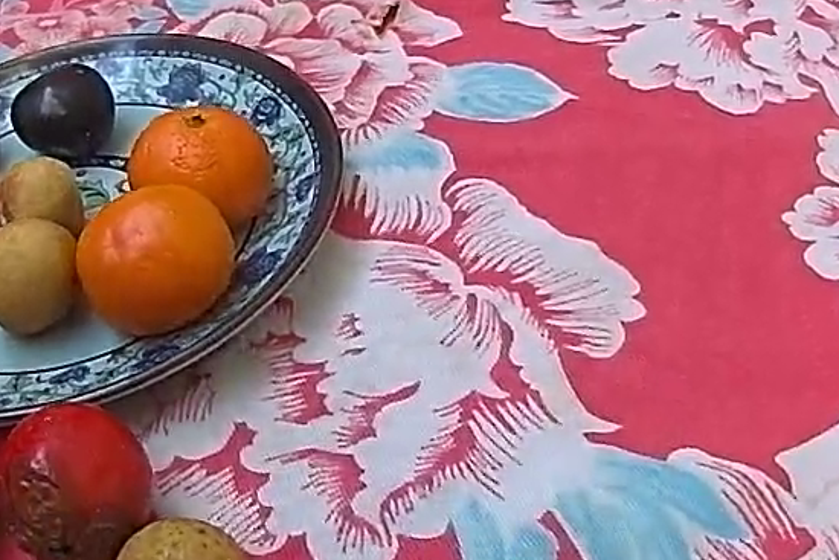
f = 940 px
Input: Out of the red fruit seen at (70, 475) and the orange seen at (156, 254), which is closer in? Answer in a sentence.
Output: That would be the red fruit.
